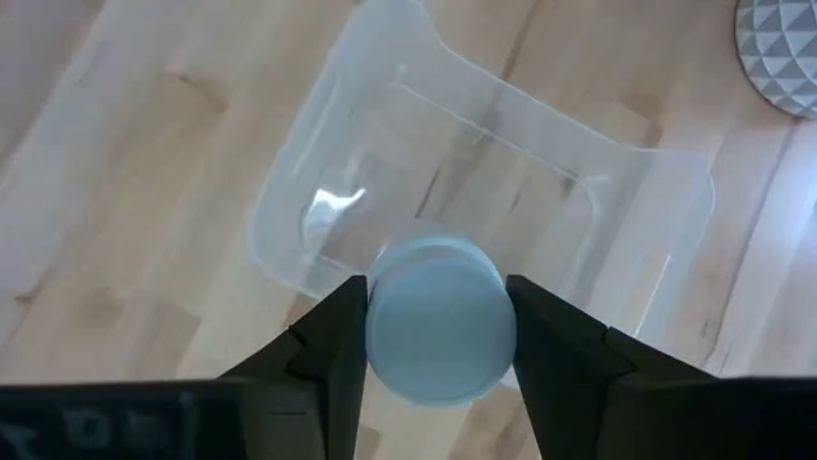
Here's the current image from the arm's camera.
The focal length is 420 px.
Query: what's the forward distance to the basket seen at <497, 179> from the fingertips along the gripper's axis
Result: 0.172 metres
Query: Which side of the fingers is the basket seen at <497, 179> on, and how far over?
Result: Right: 0.050 metres
